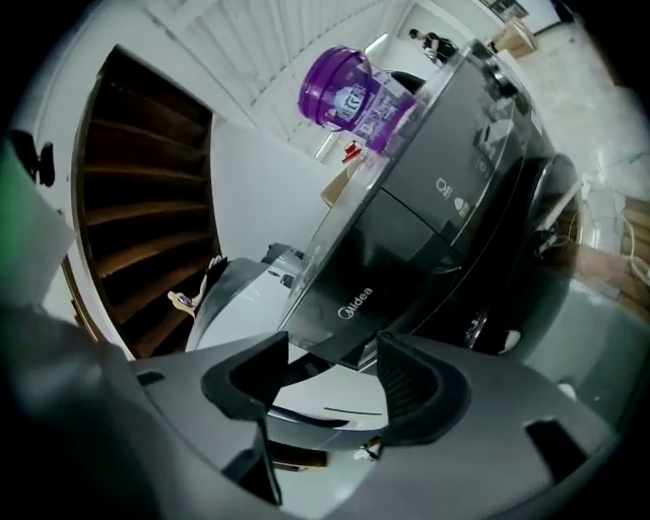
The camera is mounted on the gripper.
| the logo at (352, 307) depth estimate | 158 mm |
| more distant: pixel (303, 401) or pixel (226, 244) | Pixel (226, 244) |
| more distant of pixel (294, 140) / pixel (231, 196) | Pixel (294, 140) |
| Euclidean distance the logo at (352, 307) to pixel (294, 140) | 4582 mm |
